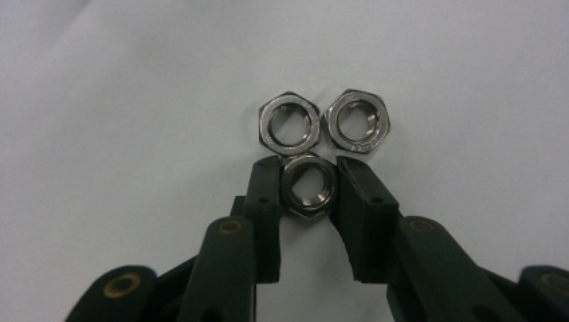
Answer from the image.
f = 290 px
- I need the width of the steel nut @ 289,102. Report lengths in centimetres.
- 2.0 cm
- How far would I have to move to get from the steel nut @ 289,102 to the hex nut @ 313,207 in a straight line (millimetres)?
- 35 mm
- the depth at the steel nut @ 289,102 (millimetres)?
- 97 mm
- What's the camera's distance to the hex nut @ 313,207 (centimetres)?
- 9.2 cm
